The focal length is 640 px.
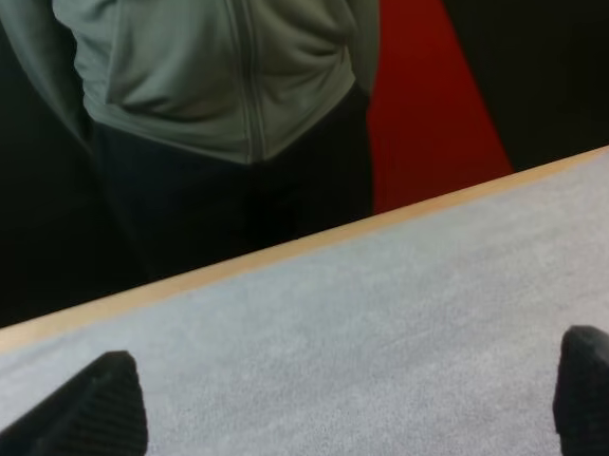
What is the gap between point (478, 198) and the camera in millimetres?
739

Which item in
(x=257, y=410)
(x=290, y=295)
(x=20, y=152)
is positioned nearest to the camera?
(x=257, y=410)

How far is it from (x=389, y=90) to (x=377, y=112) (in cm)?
4.0

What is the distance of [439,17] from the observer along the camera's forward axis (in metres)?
1.030

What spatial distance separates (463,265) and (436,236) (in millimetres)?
63

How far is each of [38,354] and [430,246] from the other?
1.326ft

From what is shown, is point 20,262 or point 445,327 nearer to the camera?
point 445,327

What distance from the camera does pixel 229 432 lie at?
49.8 centimetres

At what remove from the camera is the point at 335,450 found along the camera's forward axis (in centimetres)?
46.2

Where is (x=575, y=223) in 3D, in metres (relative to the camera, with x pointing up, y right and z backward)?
(0.005, 0.277, -0.659)

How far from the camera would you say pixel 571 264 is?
0.600 meters

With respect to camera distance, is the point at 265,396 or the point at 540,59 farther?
the point at 540,59

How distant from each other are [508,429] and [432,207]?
331 mm

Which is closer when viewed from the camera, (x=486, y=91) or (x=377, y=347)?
(x=377, y=347)

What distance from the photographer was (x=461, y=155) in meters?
1.116

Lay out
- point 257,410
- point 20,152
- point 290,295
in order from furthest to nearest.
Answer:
point 20,152 > point 290,295 > point 257,410

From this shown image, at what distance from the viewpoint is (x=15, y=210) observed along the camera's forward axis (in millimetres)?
995

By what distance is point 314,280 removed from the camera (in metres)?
0.654

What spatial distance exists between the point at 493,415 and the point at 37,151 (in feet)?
2.527

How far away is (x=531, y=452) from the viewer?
0.429 m

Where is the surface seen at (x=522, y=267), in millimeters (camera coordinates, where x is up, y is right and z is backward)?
(-38, 207, -611)

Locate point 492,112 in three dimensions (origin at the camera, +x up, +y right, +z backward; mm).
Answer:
(199, 323, -1110)

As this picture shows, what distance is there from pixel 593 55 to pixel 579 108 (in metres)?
0.090
